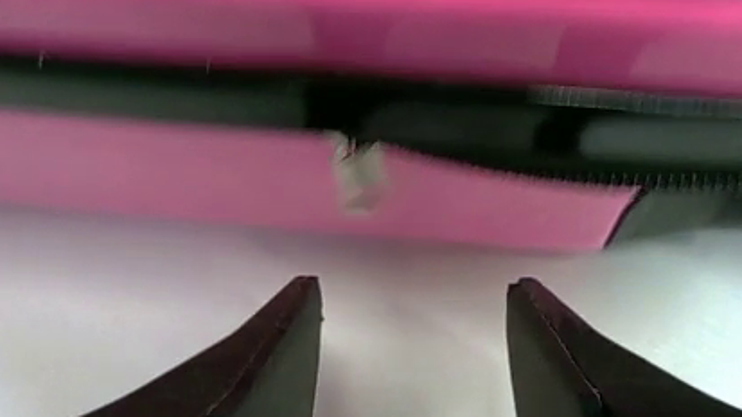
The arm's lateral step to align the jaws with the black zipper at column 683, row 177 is 4.7 cm right.
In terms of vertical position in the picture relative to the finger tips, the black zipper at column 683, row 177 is further up.
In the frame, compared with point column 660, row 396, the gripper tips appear higher.
